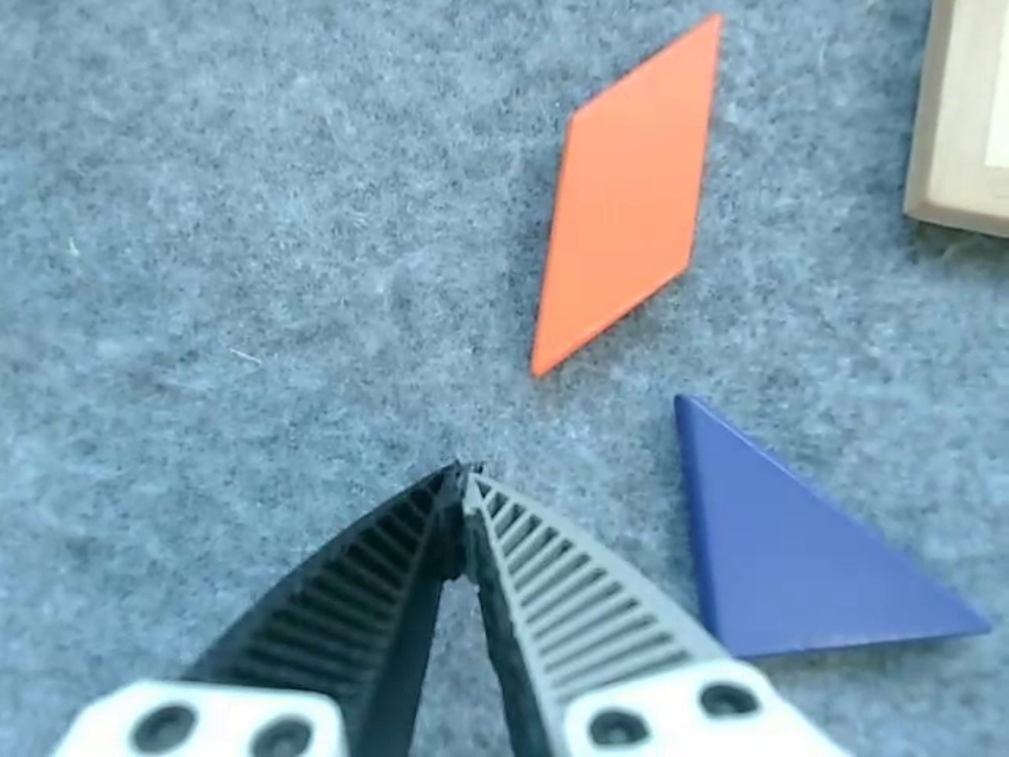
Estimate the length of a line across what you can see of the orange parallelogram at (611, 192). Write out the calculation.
True span ≈ 2.5 cm
Endpoints: (558, 185), (699, 206)
Span in the image = √((699 − 558)² + (206 − 185)²) = 143 px
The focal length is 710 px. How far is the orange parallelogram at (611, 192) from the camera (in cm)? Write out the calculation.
Depth = focal length × true span ÷ span in the image = 710 × 2.5 ÷ 143 = 12.4 cm
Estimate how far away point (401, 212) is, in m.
0.136
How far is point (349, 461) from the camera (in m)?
0.132
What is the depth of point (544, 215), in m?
0.135
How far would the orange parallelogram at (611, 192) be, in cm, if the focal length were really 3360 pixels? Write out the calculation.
Depth = focal length × true span ÷ span in the image = 3360 × 2.5 ÷ 143 = 58.7 cm
